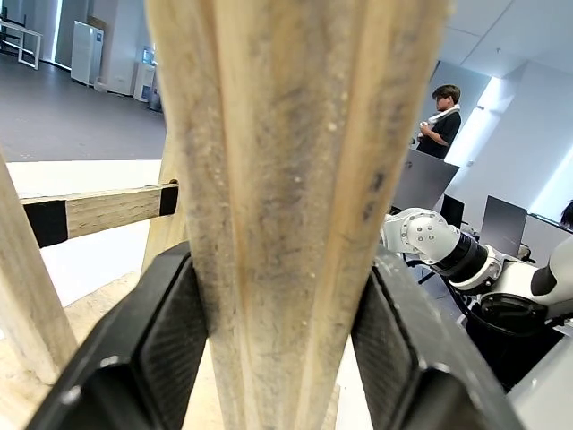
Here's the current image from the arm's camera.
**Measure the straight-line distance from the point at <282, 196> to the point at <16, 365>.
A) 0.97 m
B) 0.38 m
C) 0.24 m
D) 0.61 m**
C

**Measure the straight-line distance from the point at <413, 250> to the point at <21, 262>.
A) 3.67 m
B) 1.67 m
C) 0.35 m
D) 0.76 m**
C

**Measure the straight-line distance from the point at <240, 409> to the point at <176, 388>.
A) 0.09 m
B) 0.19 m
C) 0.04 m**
C

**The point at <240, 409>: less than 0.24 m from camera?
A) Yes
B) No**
A

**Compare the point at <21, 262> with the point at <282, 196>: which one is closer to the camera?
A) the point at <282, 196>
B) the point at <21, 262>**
A

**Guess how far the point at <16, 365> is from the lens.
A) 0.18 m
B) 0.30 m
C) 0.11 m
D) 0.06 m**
A

